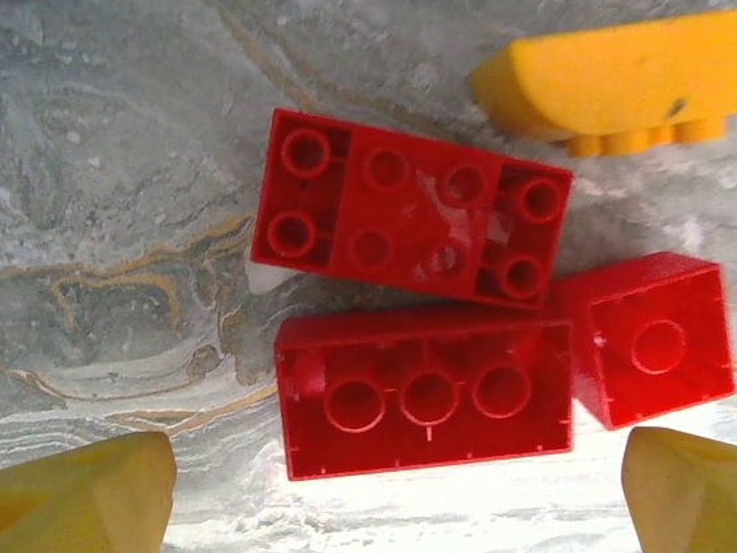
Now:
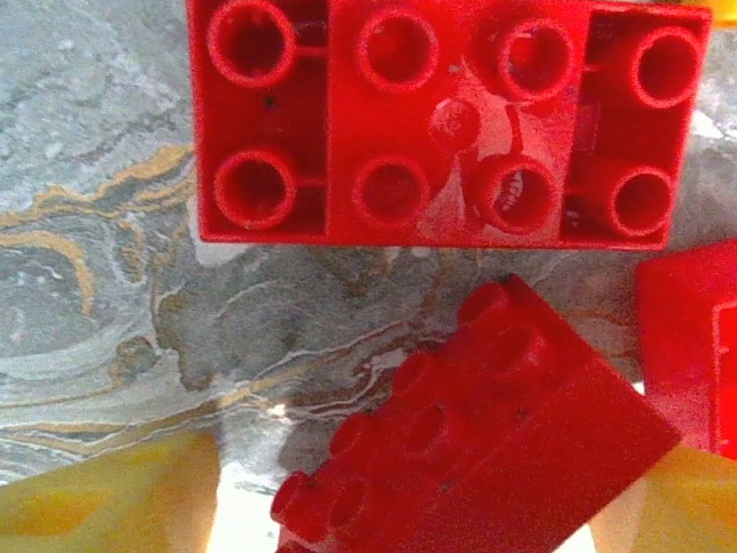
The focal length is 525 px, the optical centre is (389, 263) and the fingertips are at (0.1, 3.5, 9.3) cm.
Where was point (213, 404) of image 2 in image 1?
[258, 395]
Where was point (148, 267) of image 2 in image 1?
[217, 295]
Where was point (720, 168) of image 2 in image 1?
[606, 216]
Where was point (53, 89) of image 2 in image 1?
[162, 181]
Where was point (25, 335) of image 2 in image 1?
[132, 345]
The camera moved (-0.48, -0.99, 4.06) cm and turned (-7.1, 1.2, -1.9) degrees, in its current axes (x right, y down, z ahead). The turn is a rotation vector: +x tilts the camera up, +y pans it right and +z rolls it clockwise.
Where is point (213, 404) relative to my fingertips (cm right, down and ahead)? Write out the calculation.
In image 1: (258, 395)
Lens distortion: small
Without the rotation = (258, 395) rotated by (7.1, -1.2, 1.9) degrees = (246, 324)
Parallax in y = 324 - 404 = -80 px
Pixels from centre = 324 - 263 = 61 px
Depth = (focal length * move down - pixels from centre * move ahead) / parallax = (525 * (-0.99) - 61 * 4.06) / (-80) = (-519.75 - 247.66) / (-80) = -767.41 / (-80) = 9.6 cm
Right of the camera = (x - centre x) * depth / focal length = (213 - 389) * 9.6 / 525 = -3.2 cm
Down from the camera = (y - centre y) * depth / focal length = (404 - 263) * 9.6 / 525 = 2.6 cm
From the fingertips = (right, down, depth) - fingertips = (-3.2, 2.6, 9.6) - (0.1, 3.5, 9.3) = (-3.3, -0.9, 0.3) cm
If I closed now, would that point be between the fingertips? maybe
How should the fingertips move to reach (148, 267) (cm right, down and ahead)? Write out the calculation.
In image 1: (217, 295)
Lens distortion: small
Without the rotation = (217, 295) rotated by (7.1, -1.2, 1.9) degrees = (205, 224)
Parallax in x = 205 - 148 = 57 px
Pixels from centre = 205 - 389 = -184 px
Depth = (focal length * move right - pixels from centre * move ahead) / parallax = (525 * (-0.48) - (-184) * 4.06) / 57 = (-252 - (-747.04)) / 57 = 495.04 / 57 = 8.7 cm
Right of the camera = (x - centre x) * depth / focal length = (148 - 389) * 8.7 / 525 = -4.0 cm
Down from the camera = (y - centre y) * depth / focal length = (267 - 263) * 8.7 / 525 = 0.1 cm
From the fingertips = (right, down, depth) - fingertips = (-4.0, 0.1, 8.7) - (0.1, 3.5, 9.3) = (-4.1, -3.4, -0.6) cm
If I closed now, would that point be between the fingertips? no
